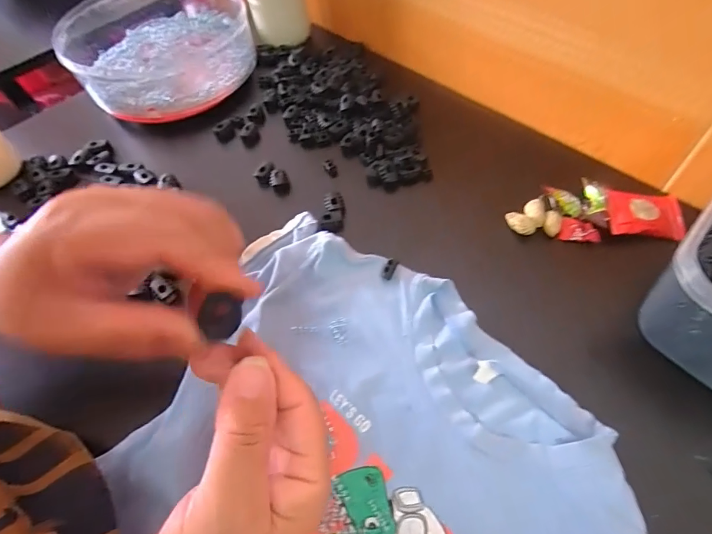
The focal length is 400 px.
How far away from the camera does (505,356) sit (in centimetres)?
28.7

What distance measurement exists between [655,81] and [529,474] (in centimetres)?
31.8

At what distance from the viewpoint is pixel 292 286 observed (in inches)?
13.08

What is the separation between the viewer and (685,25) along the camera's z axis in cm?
27.0

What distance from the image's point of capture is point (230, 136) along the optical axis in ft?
1.495

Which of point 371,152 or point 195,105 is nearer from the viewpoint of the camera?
point 371,152

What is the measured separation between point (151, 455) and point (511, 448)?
0.786 ft

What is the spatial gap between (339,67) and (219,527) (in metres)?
0.453

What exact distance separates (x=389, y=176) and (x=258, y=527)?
0.985 ft

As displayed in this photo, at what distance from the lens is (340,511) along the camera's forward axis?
0.824 ft

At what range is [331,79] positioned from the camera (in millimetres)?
457

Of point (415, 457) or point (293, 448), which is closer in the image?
point (293, 448)

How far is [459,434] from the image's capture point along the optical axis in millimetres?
263

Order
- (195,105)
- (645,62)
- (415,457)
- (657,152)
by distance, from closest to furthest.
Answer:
(415,457)
(645,62)
(657,152)
(195,105)

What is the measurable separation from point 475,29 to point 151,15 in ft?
1.417

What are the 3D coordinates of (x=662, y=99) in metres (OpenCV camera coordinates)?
(0.253, -0.138, 0.308)

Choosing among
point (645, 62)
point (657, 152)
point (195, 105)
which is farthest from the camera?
point (195, 105)

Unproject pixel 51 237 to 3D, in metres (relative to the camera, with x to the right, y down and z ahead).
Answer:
(-0.110, -0.011, 0.157)

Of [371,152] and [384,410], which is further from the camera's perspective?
[371,152]

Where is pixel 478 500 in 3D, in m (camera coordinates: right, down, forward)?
(0.076, 0.144, 0.241)

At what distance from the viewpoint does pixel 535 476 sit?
24.1 centimetres

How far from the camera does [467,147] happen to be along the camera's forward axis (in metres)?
0.402

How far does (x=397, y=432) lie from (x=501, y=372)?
0.281ft
